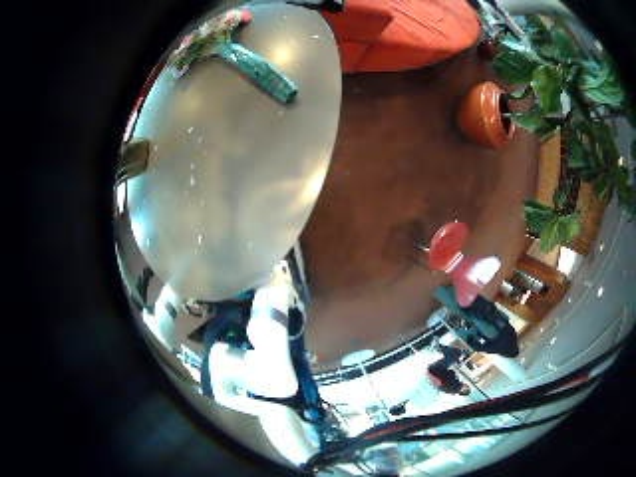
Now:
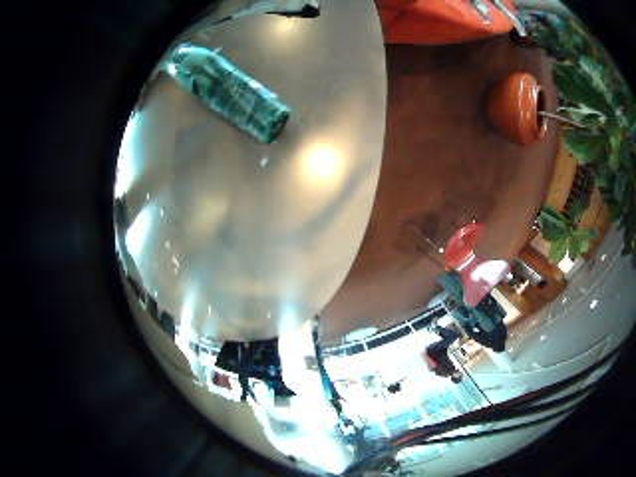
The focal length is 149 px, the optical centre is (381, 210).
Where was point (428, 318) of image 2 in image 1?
[429, 338]
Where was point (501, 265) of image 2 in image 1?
[494, 263]
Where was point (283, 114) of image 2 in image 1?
[294, 90]
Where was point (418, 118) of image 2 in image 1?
[394, 133]
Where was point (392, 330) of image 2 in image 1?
[392, 353]
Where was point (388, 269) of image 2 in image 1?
[379, 280]
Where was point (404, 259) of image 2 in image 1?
[395, 269]
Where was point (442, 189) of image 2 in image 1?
[424, 197]
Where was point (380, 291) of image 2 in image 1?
[373, 305]
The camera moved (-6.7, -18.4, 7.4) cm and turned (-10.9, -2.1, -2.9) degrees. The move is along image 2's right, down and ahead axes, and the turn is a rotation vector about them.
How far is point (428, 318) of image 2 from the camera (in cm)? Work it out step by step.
Same point in image 1: (429, 338)
Lens distortion: too large to triangulate
Depth by eye ≈ 274.2 cm
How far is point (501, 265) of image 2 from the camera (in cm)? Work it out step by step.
Same point in image 1: (494, 263)
Lens distortion: too large to triangulate
Depth by eye ≈ 99.4 cm
